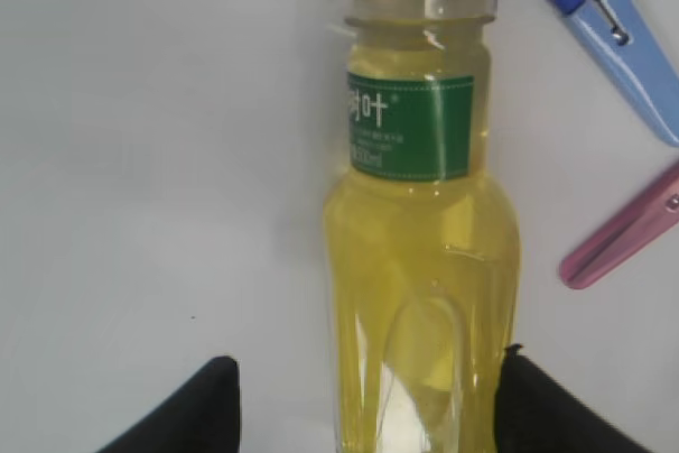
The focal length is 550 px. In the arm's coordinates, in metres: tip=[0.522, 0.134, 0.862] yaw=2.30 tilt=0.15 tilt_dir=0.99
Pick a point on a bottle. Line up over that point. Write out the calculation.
Bottle: pixel (421, 229)
Where the gripper would land: (362, 283)
Error right in the image: about 0.017 m
Error up in the image: about 0.016 m
Image right, in the arm's axes = (cos(yaw), sin(yaw)) = (cos(2.30), sin(2.30)) = (-0.666, 0.746)
Image up, in the arm's axes = (-sin(yaw), cos(yaw)) = (-0.746, -0.666)
Move = error right * image right + error up * image up = 0.017 * (-0.666, 0.746) + 0.016 * (-0.746, -0.666) = (-0.023, 0.002) m
New position = tip + move = (0.522, 0.134) + (-0.023, 0.002) = (0.499, 0.136) m
Distance to move = sqrt((-0.023)^2 + 0.002^2) = 0.023 m
Lined up to begin with (within 0.02 m)? 0.023 >= 0.02, so no
